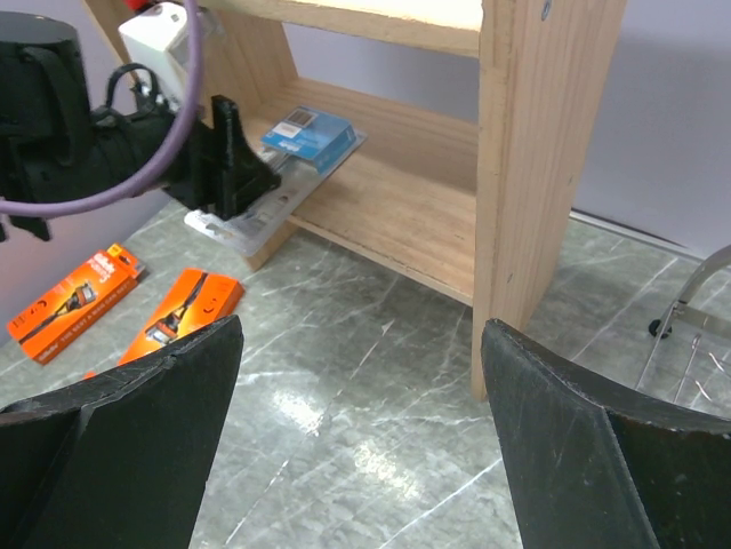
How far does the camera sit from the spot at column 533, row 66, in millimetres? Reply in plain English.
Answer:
Approximately 218 mm.
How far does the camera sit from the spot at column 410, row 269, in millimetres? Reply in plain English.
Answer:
Approximately 388 mm.
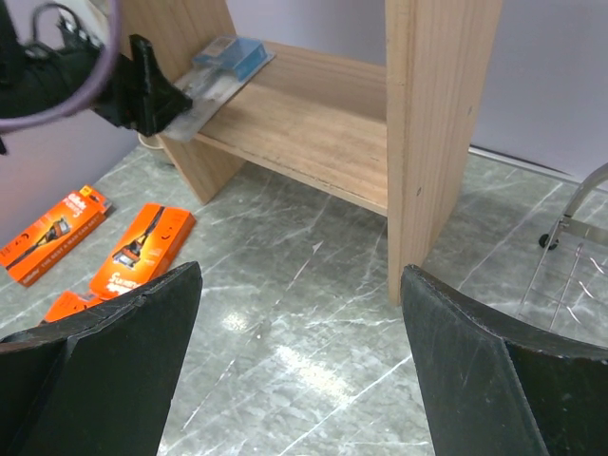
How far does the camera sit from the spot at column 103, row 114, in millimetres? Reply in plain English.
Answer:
Approximately 393 mm.
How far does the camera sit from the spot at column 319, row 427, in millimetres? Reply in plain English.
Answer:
Approximately 445 mm.
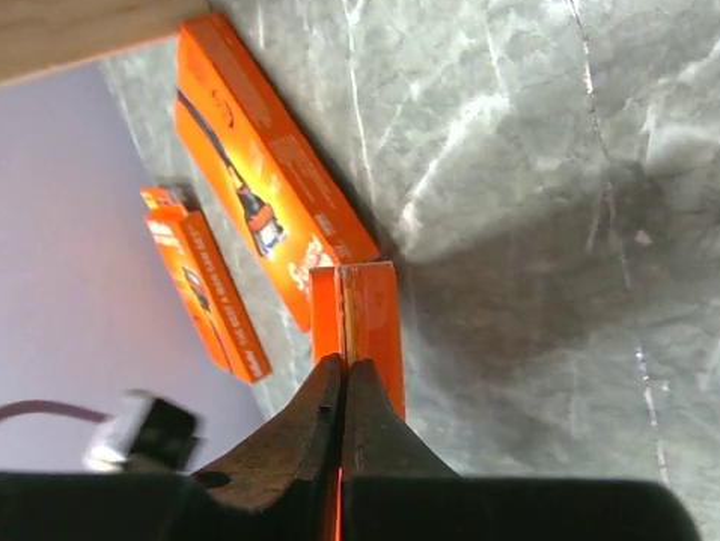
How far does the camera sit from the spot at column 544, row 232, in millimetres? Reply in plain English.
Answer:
Approximately 234 mm.
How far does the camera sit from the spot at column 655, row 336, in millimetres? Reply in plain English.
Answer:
Approximately 214 mm.
